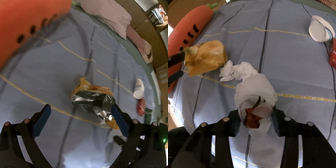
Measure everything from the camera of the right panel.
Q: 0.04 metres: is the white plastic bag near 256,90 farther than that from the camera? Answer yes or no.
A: Yes
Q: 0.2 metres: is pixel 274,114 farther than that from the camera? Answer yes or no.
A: No
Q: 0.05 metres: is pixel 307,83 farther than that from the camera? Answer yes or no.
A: Yes
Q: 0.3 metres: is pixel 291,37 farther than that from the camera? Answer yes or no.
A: No
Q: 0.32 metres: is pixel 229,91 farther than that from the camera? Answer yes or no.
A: No
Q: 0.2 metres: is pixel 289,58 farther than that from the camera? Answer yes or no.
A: No
